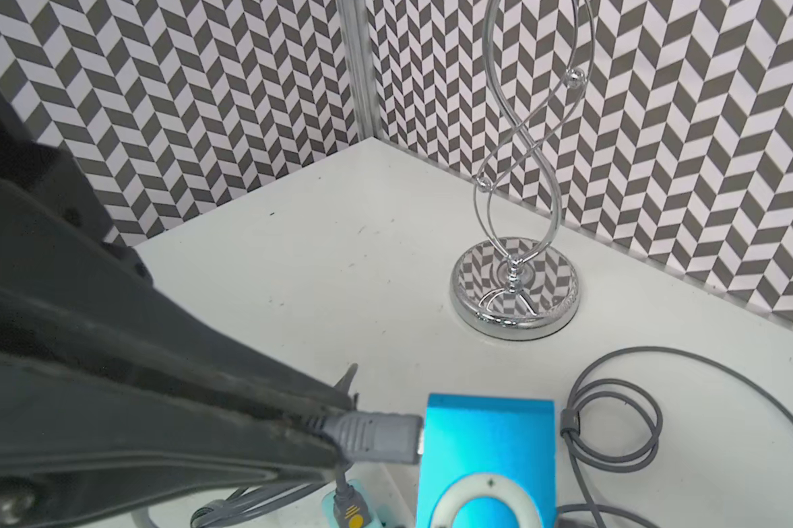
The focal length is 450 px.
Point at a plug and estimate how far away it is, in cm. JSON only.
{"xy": [376, 434], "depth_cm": 10.7}
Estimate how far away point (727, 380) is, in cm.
44.5
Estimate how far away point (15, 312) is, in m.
0.072
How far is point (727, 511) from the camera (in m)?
0.352
